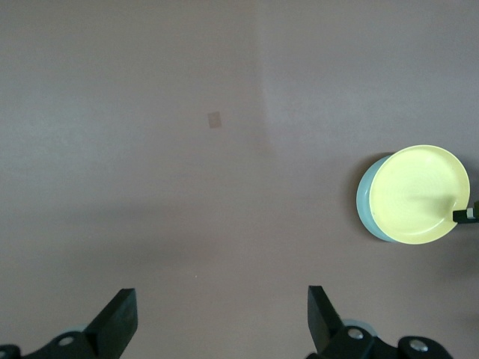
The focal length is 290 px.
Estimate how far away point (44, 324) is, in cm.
60.3
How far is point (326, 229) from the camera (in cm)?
59.1
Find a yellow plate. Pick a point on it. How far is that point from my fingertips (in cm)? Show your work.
Where the fingertips would meet: at (223, 292), depth ≈ 16.4 cm
Yellow plate: at (421, 183), depth ≈ 57.1 cm
Forward = object depth − fingertip depth = 57.1 − 16.4 = 40.7 cm
Right of the fingertips ≈ 36.7 cm
Down from the fingertips ≈ -6.1 cm
Distance = √(forward² + right² + down²) = √(40.7² + 36.7² + (-6.1)²) = 55.1 cm
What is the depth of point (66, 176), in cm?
57.3
